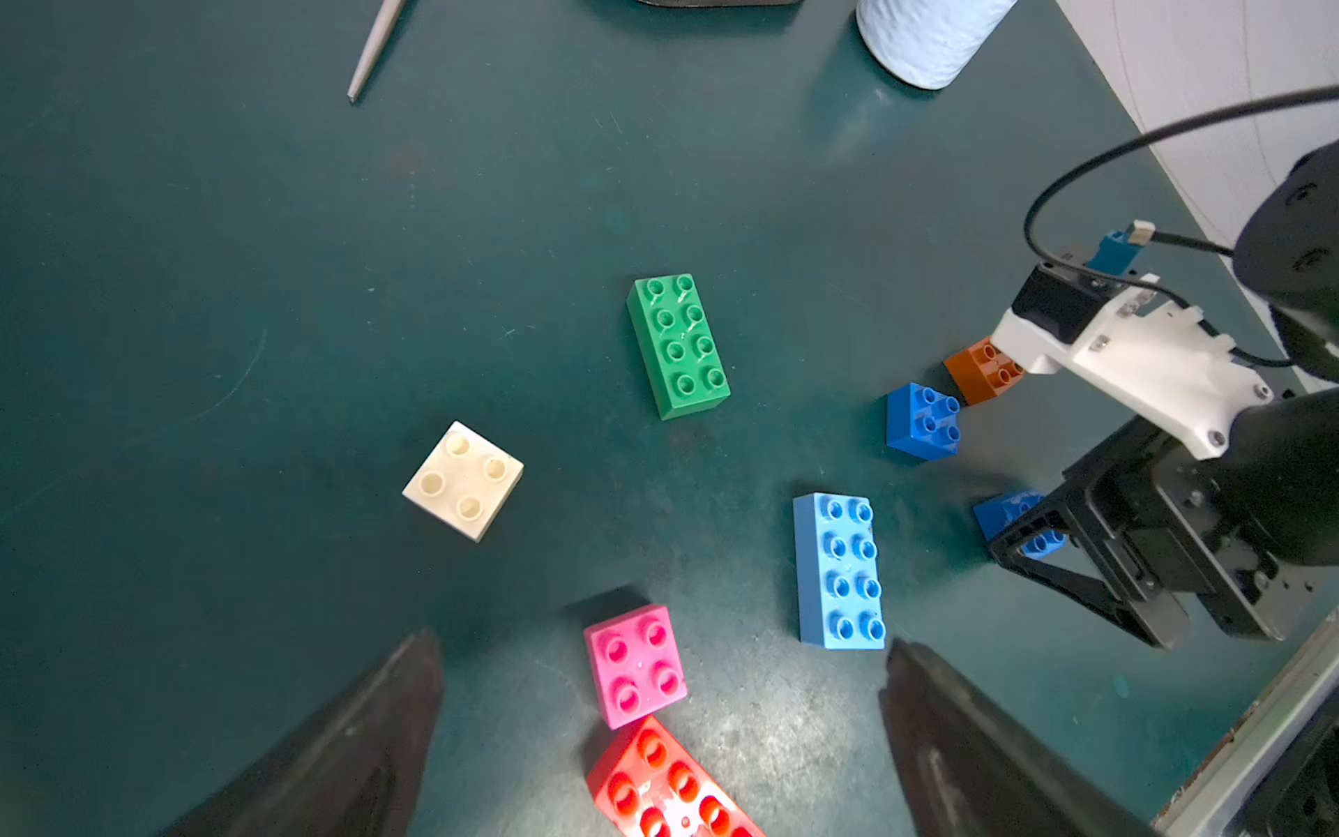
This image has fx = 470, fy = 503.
Does the cream brick seen at (462, 480) measure wider than 0.7 inches across? True or false?
Answer: True.
How far off is the cream brick seen at (462, 480) from whoever took this picture? No need to be exact.
Answer: I'd estimate 7 inches.
distance from camera to the long red brick seen at (667, 787)? No need to be exact.
Answer: 7 inches.
What's the z-distance of the pink brick seen at (635, 665) from the camera? No need to be exact.
Answer: 7 inches from the camera.
